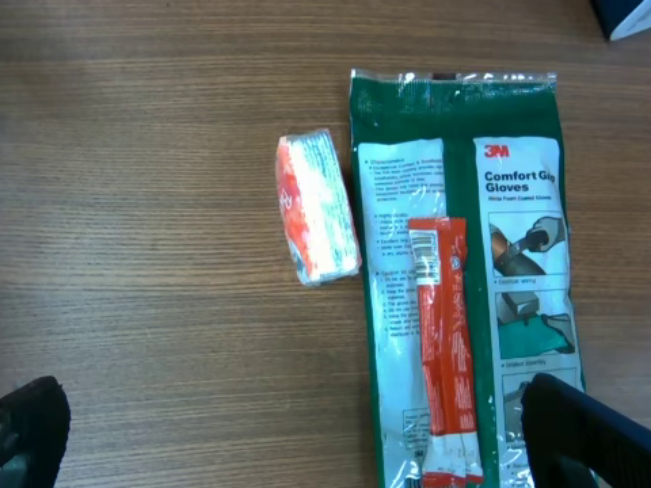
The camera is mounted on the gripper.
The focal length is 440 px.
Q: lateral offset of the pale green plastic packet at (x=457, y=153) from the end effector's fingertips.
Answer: Around 9.6 cm to the right.
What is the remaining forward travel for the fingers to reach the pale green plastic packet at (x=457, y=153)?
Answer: Around 19.1 cm to go.
